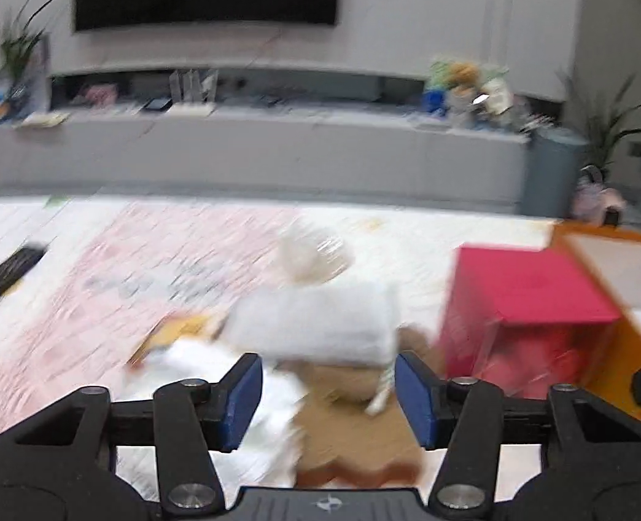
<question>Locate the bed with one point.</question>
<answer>I'd need a view that shows the bed, and this one doesn't.</answer>
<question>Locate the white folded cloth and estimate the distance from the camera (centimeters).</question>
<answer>x=322, y=329, 35.0 cm</answer>
